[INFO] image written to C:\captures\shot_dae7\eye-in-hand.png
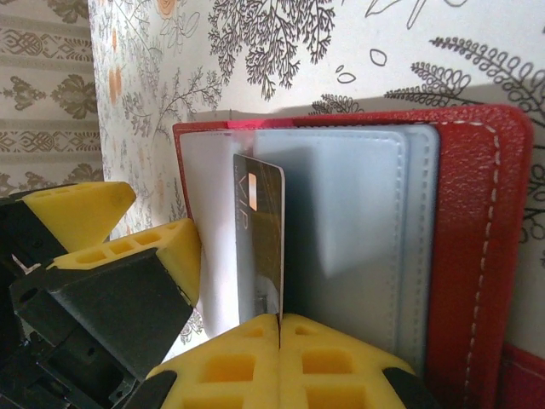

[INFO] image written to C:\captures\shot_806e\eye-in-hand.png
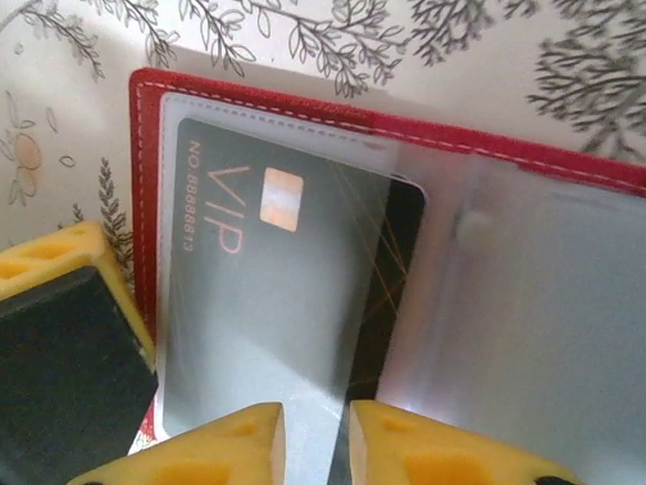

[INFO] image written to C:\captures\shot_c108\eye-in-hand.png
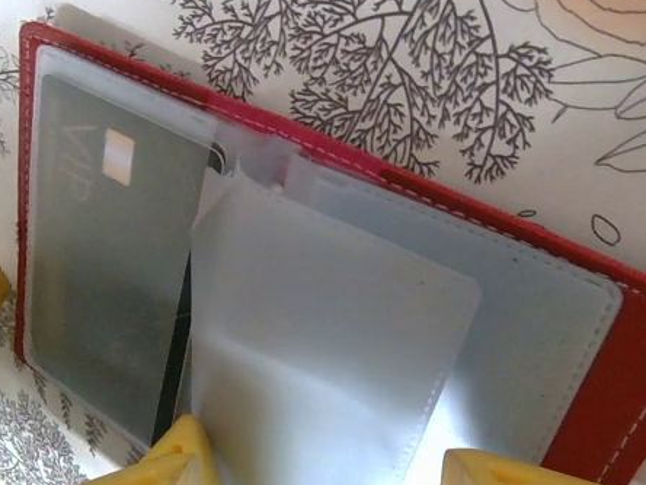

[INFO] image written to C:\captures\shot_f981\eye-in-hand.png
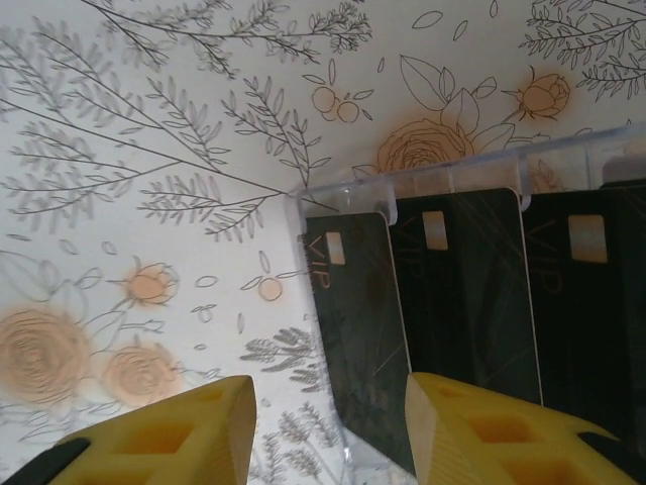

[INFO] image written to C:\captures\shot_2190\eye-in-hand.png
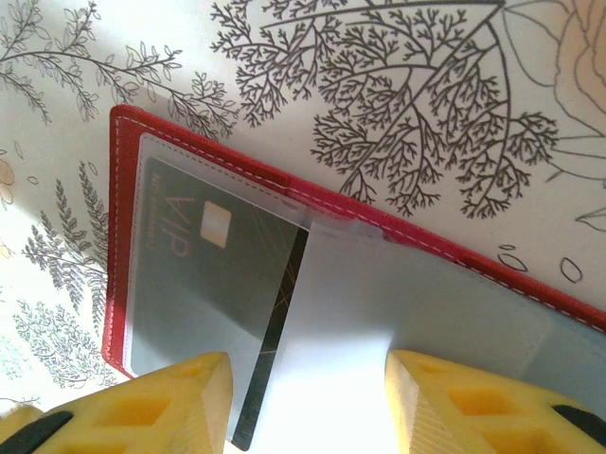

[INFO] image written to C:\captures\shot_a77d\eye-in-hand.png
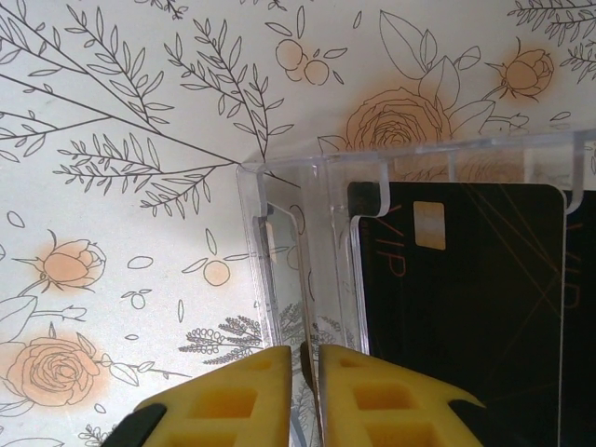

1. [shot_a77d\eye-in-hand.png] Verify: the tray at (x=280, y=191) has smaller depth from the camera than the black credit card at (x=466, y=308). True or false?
False
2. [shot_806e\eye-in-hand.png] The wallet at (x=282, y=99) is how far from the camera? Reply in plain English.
The camera is 9.9 cm from the wallet at (x=282, y=99).
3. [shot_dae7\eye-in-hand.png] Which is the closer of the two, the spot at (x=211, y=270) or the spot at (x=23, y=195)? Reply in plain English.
The spot at (x=211, y=270), I think.
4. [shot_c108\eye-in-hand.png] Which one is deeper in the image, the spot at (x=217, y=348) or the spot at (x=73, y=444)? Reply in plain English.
That would be the spot at (x=73, y=444).
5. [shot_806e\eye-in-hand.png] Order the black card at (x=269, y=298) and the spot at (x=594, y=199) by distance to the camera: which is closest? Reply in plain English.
The spot at (x=594, y=199) is closest.
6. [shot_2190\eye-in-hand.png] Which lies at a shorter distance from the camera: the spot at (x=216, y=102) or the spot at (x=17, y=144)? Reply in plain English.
It's the spot at (x=216, y=102).
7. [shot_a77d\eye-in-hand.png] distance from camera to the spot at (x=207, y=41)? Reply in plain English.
That's 11.3 cm.
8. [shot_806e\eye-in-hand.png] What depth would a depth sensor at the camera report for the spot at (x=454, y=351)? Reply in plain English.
I'd estimate 9.7 cm.
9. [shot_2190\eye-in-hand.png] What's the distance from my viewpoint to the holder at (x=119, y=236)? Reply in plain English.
The camera is 12.2 cm from the holder at (x=119, y=236).
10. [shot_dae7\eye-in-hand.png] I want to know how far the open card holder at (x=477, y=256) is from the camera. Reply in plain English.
Estimated at 5.5 cm.
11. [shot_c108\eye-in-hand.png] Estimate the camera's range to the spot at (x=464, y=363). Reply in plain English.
Somewhere near 9.9 cm.
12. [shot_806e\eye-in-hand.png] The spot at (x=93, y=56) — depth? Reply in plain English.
It's 12.4 cm away.
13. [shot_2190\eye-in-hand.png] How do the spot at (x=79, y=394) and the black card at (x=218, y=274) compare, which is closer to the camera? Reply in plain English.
I'd say the black card at (x=218, y=274).
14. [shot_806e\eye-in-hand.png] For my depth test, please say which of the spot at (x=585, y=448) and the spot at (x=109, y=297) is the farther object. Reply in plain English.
That would be the spot at (x=109, y=297).
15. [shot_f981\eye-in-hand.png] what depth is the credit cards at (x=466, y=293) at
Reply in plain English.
Looks like 10.4 cm.
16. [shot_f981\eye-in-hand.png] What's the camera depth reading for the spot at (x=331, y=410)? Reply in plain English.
About 16.7 cm from the camera.
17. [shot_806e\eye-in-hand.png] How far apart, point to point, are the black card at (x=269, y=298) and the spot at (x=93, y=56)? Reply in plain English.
roughly 7.6 cm
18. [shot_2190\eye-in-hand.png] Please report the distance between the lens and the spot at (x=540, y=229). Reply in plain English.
About 7.3 cm.
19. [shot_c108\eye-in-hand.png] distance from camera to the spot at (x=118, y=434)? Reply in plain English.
Looks like 17.1 cm.
